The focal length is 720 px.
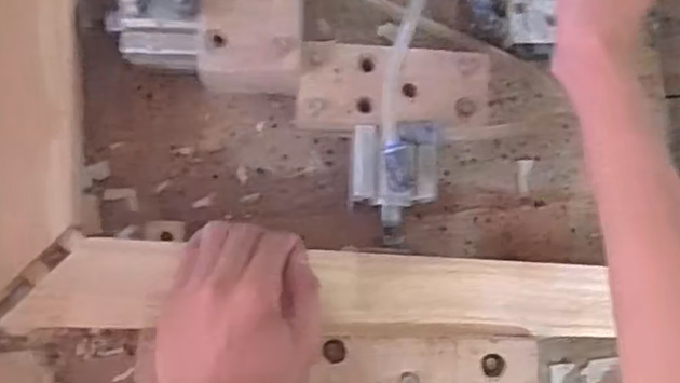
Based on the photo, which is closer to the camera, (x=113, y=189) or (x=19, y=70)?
(x=19, y=70)

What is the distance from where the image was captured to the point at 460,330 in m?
0.465

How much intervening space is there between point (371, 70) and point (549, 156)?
16.2cm

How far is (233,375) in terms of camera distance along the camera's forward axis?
15.61 inches

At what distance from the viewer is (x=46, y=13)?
17.66 inches

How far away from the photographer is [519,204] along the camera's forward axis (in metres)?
0.527

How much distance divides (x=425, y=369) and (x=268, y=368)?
0.105 meters

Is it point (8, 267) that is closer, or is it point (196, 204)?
point (8, 267)

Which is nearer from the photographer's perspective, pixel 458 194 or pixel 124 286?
pixel 124 286

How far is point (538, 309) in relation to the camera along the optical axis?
0.469 meters

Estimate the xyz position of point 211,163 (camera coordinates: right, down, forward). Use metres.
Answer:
(-0.089, -0.019, 0.507)

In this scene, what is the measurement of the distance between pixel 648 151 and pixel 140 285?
0.303 metres

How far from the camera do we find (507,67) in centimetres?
53.1

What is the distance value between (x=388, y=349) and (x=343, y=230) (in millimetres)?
97

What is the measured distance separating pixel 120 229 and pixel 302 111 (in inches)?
5.95

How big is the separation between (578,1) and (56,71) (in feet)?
1.031

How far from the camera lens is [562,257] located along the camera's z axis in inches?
20.48

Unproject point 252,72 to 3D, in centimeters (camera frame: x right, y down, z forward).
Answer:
(-5.4, -7.3, 44.9)

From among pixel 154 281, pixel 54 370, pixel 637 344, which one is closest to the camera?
pixel 637 344

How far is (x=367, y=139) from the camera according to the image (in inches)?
18.09

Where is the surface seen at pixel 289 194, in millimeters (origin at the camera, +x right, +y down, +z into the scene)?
(-35, 2, 510)

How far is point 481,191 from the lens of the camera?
523mm

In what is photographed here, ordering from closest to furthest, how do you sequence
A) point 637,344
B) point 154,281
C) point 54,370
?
point 637,344
point 154,281
point 54,370
